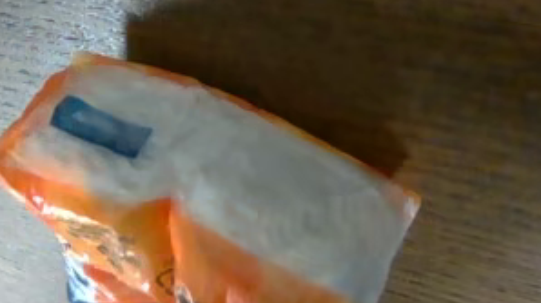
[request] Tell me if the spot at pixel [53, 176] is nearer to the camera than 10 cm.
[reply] Yes
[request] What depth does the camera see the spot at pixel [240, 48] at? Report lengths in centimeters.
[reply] 7.3 cm, roughly.
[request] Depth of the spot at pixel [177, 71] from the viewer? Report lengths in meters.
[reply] Estimated at 0.081 m.
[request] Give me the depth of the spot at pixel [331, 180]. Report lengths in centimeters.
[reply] 6.7 cm from the camera.
